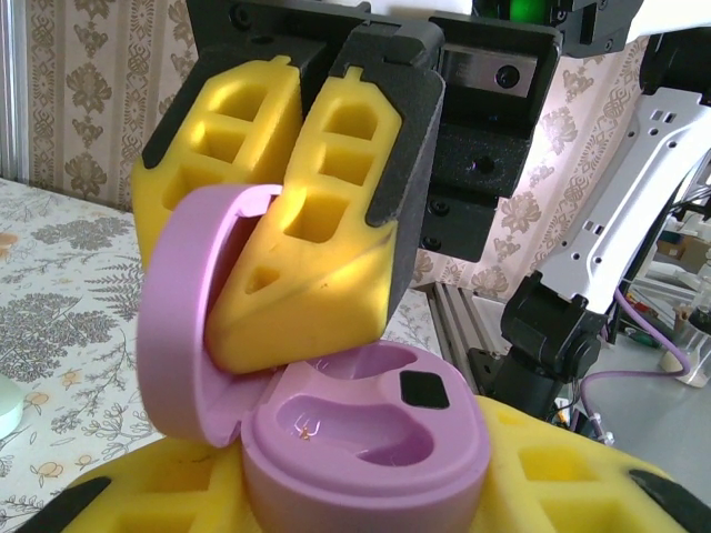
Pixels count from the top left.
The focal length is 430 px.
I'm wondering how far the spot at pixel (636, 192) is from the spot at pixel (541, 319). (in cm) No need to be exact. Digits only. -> 13
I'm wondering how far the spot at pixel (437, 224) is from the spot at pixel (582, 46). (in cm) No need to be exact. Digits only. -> 13
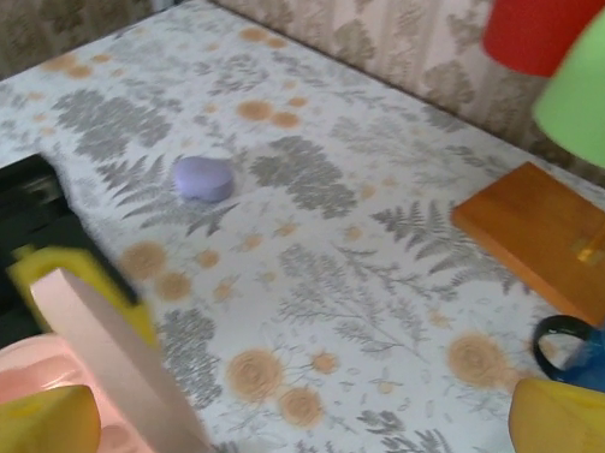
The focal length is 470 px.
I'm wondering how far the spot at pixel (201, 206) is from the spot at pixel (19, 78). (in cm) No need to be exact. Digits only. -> 34
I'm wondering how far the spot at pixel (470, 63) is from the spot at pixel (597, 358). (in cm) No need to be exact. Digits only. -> 36
